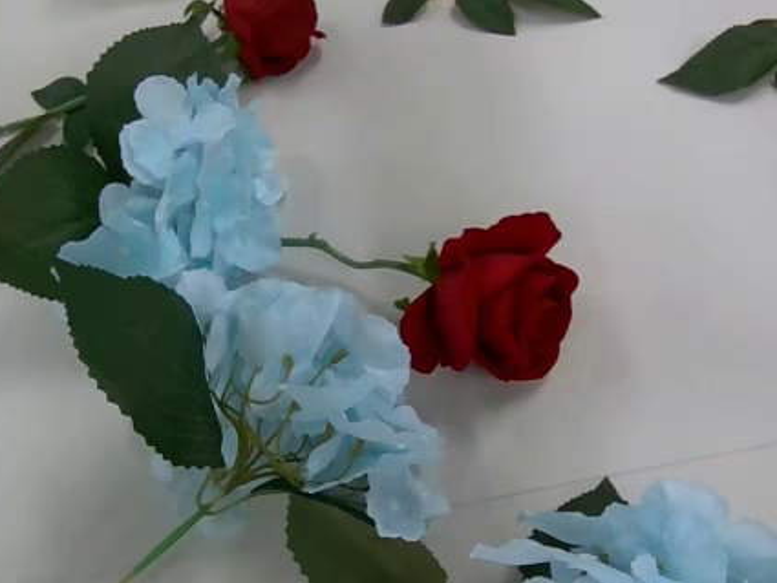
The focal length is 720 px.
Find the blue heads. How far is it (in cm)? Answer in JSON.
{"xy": [320, 388], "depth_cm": 30.1}
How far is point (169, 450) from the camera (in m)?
0.283
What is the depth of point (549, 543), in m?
0.295
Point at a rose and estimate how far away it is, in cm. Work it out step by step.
Pixel: (492, 296)
Endpoints: (483, 370), (497, 222)
Size in pixels = √((497 - 483)² + (370 - 222)²) = 149 px
Real size ≈ 7.3 cm
Distance from the camera = focal length · real size / size in pixels = 720 · 7.3 / 149 = 35.3 cm
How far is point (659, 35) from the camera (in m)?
0.499
